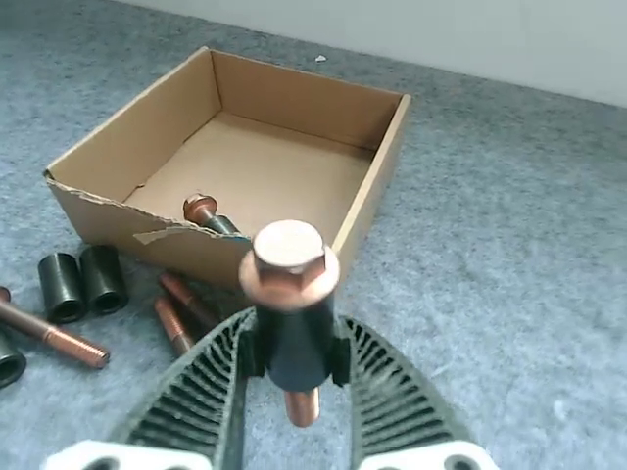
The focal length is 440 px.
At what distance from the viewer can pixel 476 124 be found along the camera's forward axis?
358 millimetres

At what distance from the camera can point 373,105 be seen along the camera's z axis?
297 millimetres

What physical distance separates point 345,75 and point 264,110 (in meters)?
0.108

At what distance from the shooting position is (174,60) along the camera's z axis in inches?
16.12

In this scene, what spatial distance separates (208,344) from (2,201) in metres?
0.249

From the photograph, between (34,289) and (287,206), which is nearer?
(34,289)

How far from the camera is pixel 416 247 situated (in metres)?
0.264

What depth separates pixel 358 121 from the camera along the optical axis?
12.20 inches

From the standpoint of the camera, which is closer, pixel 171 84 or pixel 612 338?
pixel 612 338

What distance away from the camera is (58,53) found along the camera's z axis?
0.410m

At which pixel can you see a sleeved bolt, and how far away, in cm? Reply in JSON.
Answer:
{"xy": [291, 313], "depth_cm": 8.6}

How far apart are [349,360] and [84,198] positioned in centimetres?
16.8

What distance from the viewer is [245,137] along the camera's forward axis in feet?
1.075

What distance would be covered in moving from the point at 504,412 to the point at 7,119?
38.6 centimetres

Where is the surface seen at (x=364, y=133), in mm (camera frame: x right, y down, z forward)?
(28, -72, 314)

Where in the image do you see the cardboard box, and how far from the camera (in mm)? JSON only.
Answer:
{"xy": [109, 211], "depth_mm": 214}

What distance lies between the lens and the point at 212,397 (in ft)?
0.286

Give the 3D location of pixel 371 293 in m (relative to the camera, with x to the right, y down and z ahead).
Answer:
(0.025, 0.031, 0.239)

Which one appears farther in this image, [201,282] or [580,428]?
[201,282]
